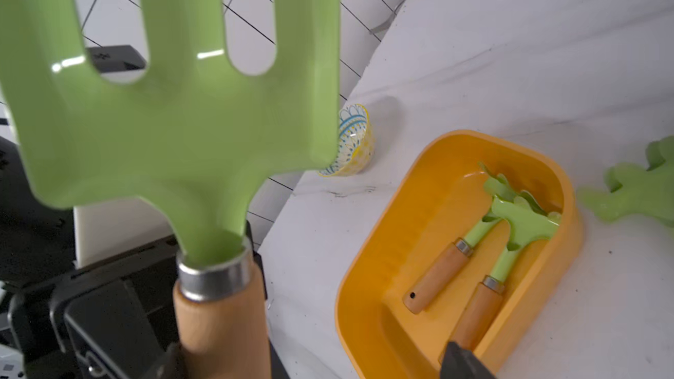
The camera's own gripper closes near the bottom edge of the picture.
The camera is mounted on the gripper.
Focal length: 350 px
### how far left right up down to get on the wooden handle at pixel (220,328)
Left 2.4 centimeters, then up 2.0 centimeters

